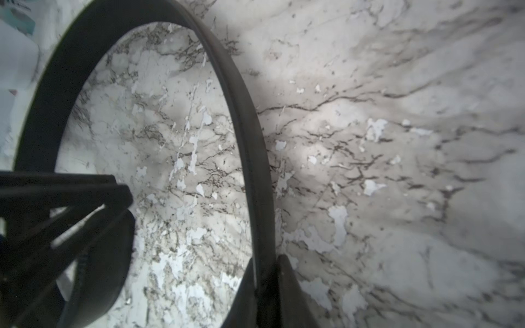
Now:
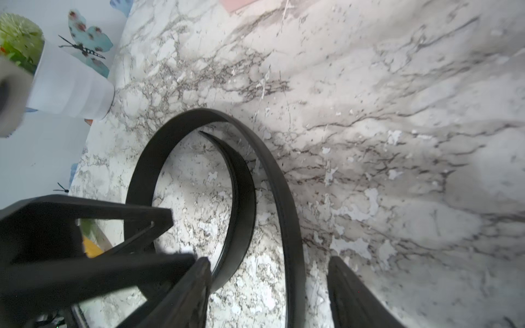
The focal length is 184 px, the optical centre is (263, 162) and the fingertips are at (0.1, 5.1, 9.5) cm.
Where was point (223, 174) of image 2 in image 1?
[153, 171]
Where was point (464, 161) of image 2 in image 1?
[479, 173]
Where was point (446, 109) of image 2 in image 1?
[458, 88]
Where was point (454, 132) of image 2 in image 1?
[468, 125]
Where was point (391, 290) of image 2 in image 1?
out of view
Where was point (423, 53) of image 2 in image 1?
out of view
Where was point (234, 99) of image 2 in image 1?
[170, 66]
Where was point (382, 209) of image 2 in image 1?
[351, 239]
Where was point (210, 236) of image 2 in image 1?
[136, 252]
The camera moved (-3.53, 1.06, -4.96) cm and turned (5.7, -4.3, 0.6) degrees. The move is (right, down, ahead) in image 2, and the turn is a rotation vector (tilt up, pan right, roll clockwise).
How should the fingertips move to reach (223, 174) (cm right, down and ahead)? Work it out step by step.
Same point in image 1: (153, 171)
Lens distortion: small
Corrected for the turn = (153, 171) rotated by (-5.7, 4.3, -0.6) degrees = (170, 190)
Shift in x = 170 - 223 = -53 px
Pixels from centre = 170 - 263 = -93 px
Depth = (focal length × move right - pixels from centre × move ahead) / shift = (184 × (-3.53) - (-93) × (-4.96)) / (-53) = (-649.52 - 461.28) / (-53) = -1110.8 / (-53) = 21.0 cm
Right of the camera ≈ -4.6 cm
Down from the camera ≈ 1.2 cm
From the fingertips = (right, down, depth) - fingertips = (-4.6, 1.2, 21.0) - (0.1, 5.1, 9.5) = (-4.7, -3.9, 11.5) cm
Between the fingers? no
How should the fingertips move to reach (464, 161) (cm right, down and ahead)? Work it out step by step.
Same point in image 1: (479, 173)
Lens distortion: small
Corrected for the turn = (479, 173) rotated by (-5.7, 4.3, -0.6) degrees = (518, 191)
Shift in x = 518 - 464 = 54 px
Pixels from centre = 518 - 263 = 255 px
Depth = (focal length × move right - pixels from centre × move ahead) / shift = (184 × (-3.53) - 255 × (-4.96)) / 54 = (-649.52 - (-1264.8)) / 54 = 615.28 / 54 = 11.4 cm
Right of the camera = (x - centre x) × depth / focal length = (464 - 263) × 11.4 / 184 = 12.5 cm
Down from the camera = (y - centre y) × depth / focal length = (161 - 162) × 11.4 / 184 = -0.1 cm
From the fingertips = (right, down, depth) - fingertips = (12.5, -0.1, 11.4) - (0.1, 5.1, 9.5) = (12.4, -5.2, 1.9) cm
Between the fingers? no
